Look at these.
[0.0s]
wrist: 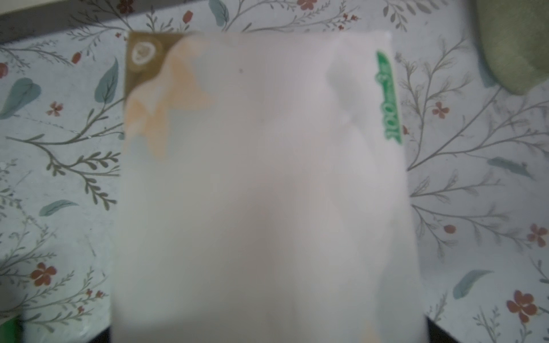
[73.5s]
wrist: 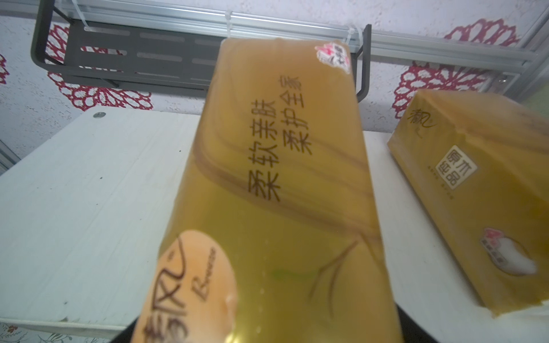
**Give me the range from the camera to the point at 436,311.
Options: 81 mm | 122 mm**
122 mm

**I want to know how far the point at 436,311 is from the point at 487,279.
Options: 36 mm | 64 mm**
36 mm

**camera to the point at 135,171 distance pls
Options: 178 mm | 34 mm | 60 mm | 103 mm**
178 mm

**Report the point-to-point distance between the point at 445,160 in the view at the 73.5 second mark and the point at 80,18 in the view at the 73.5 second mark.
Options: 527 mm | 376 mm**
527 mm

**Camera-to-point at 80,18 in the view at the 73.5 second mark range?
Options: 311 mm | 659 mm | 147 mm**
311 mm

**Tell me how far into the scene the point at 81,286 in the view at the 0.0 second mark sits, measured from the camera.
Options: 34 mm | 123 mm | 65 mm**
123 mm

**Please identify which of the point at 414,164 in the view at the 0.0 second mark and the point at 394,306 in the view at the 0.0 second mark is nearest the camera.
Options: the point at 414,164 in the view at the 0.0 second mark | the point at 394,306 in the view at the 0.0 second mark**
the point at 394,306 in the view at the 0.0 second mark

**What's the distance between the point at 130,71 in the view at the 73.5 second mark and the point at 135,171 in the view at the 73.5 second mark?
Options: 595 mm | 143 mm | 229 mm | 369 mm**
229 mm

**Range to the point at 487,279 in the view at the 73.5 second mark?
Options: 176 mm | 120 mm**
120 mm

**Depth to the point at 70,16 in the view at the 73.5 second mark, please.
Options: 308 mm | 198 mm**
308 mm

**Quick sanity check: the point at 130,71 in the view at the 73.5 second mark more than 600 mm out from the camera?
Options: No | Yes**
No

